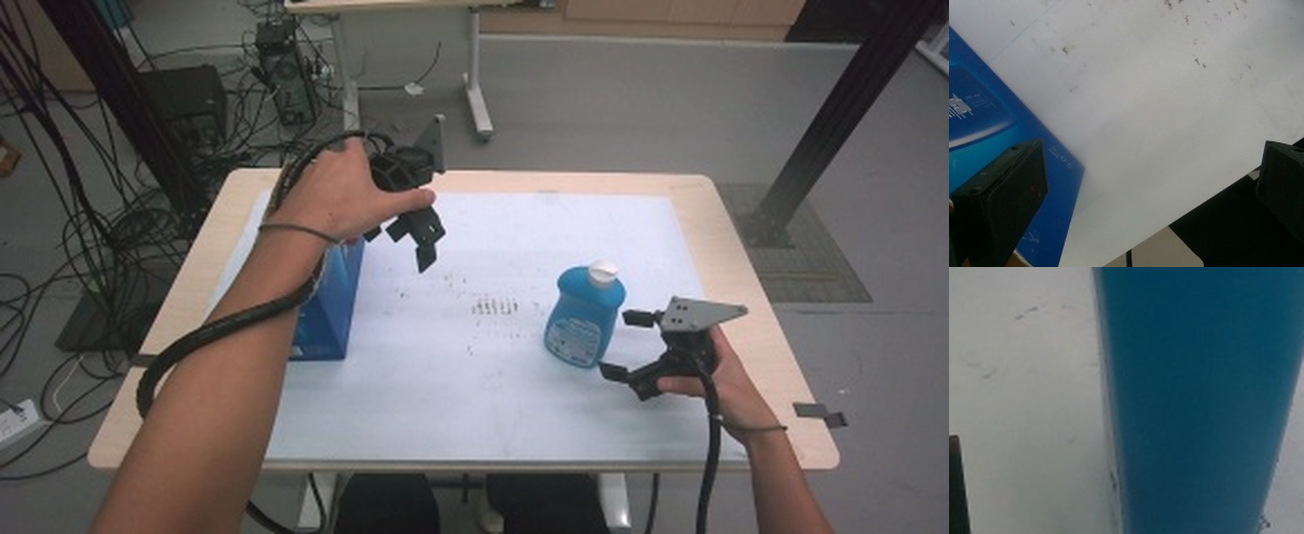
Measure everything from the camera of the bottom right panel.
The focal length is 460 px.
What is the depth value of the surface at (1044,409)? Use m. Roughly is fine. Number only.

0.26

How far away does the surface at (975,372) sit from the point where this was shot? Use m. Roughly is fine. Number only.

0.29

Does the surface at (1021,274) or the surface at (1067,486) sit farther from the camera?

surface at (1021,274)

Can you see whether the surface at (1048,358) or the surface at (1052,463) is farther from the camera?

surface at (1048,358)

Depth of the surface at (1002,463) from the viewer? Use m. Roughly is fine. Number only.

0.23

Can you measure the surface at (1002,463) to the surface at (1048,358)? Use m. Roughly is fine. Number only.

0.09

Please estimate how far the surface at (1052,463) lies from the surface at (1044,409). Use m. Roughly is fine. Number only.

0.04

